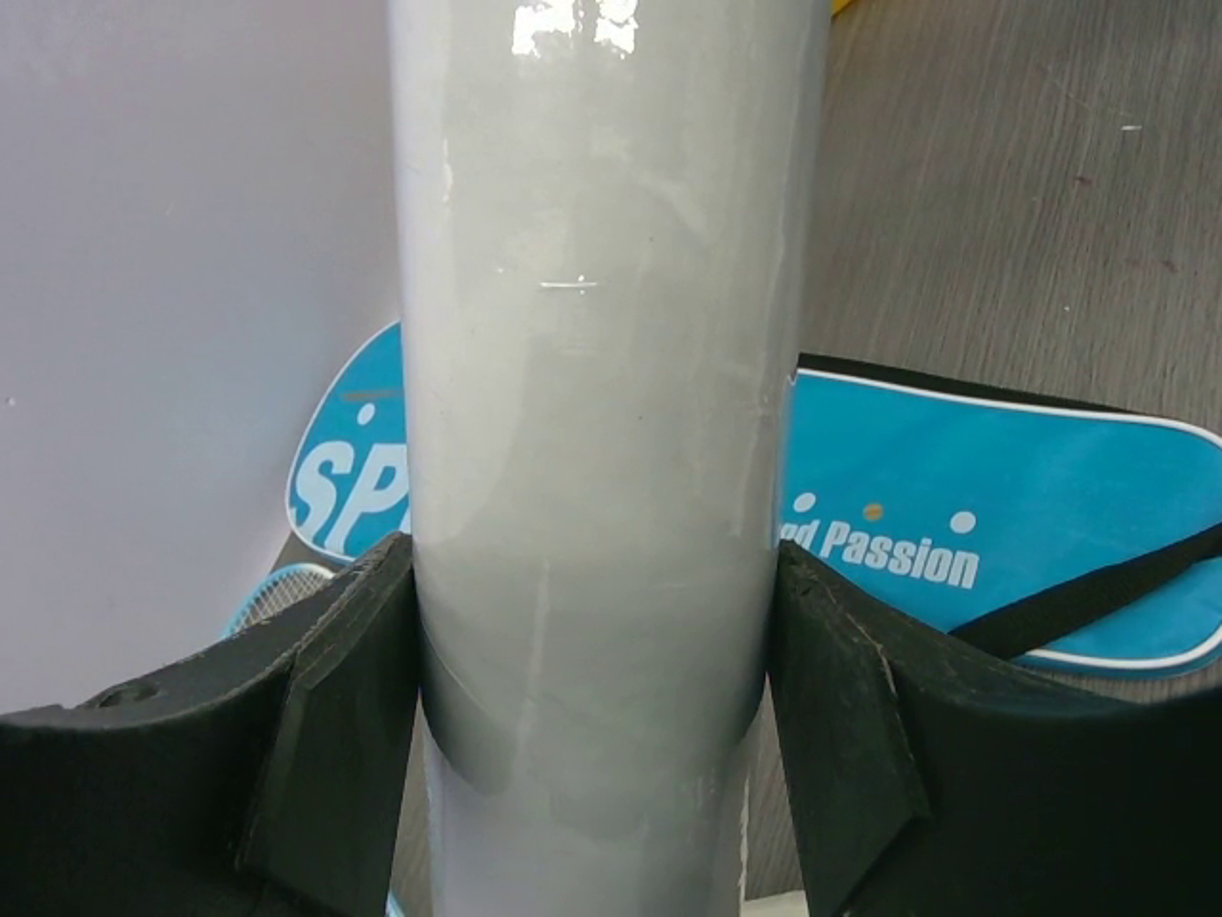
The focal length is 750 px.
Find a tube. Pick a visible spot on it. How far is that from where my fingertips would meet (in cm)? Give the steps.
Where the fingertips would meet: pixel (596, 555), depth ≈ 14.9 cm
Tube: pixel (604, 157), depth ≈ 9.0 cm
Ahead = object depth - fingertip depth = 9.0 - 14.9 = -5.9 cm
Right of the fingertips ≈ 0.2 cm
Down from the fingertips ≈ -5.5 cm
Total distance = √(ahead² + right² + down²) = √((-5.9)² + 0.2² + (-5.5)²) = 8.1 cm
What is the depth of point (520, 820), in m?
0.115
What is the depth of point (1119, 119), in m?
0.386
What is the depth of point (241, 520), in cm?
69.0
